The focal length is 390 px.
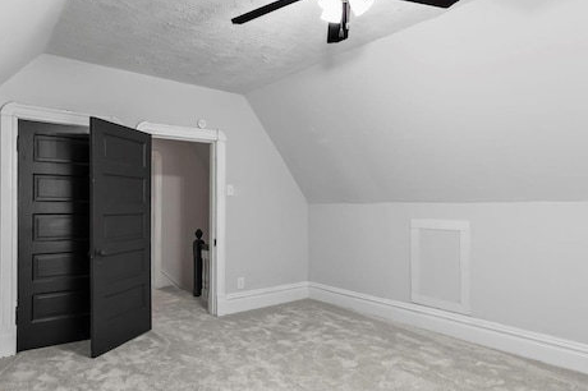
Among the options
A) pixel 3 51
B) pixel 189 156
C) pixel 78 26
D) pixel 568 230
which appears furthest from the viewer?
pixel 189 156

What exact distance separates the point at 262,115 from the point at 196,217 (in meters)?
1.95

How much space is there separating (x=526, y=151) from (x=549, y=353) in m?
1.60

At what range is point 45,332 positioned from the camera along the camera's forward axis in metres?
3.10

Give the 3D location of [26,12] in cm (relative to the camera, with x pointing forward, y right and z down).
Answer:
(199, -144, -98)

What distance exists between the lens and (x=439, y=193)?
3.98m

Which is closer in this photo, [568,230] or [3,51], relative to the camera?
[3,51]

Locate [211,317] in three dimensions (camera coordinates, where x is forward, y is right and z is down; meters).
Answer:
(4.19, -0.93, 1.36)

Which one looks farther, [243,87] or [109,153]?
[243,87]

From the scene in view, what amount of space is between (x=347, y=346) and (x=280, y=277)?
167 centimetres

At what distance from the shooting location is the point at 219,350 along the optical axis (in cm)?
323

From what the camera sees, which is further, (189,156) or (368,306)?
(189,156)

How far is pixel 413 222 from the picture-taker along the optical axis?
4243 millimetres

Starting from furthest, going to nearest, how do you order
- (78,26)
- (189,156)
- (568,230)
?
1. (189,156)
2. (568,230)
3. (78,26)

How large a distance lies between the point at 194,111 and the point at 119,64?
3.04 ft

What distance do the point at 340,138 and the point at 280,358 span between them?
2303 millimetres

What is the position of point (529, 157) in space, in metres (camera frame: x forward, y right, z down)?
(3.22, 1.78, -0.28)

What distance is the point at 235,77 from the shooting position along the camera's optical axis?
3982mm

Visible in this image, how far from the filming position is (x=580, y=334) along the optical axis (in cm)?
317

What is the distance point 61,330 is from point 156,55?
8.42 feet

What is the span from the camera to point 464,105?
127 inches

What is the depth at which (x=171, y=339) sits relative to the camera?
345 centimetres

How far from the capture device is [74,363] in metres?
2.80
